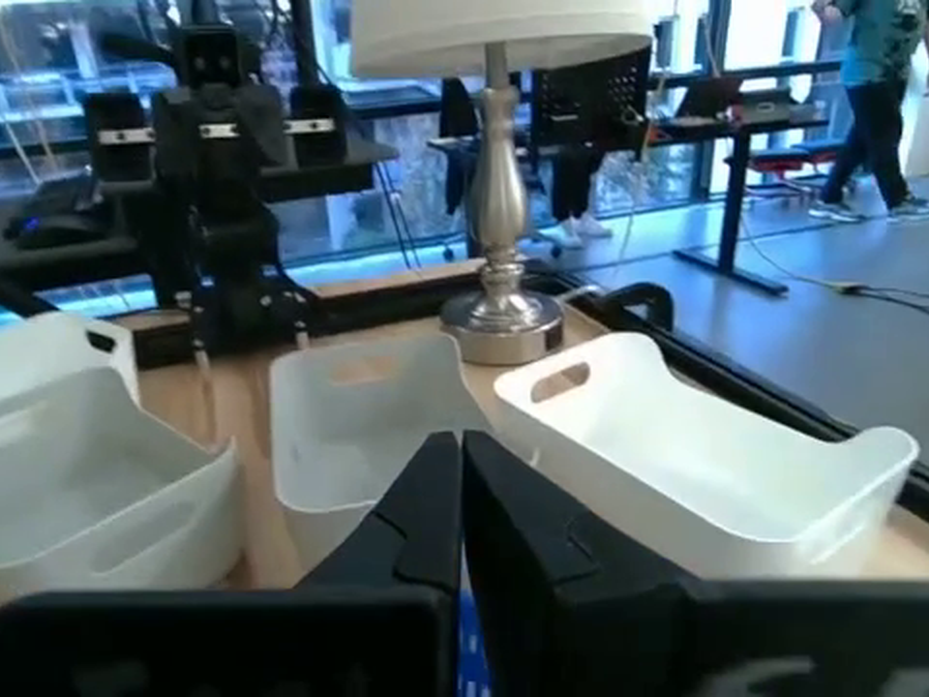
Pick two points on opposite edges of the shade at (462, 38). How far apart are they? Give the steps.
Physical span ≈ 23.4 cm
Endpoints: (353, 38), (651, 38)
Span in pixels = 651 - 353 = 298 px
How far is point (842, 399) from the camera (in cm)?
216.6
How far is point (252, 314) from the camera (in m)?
0.671
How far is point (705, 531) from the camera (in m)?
0.273
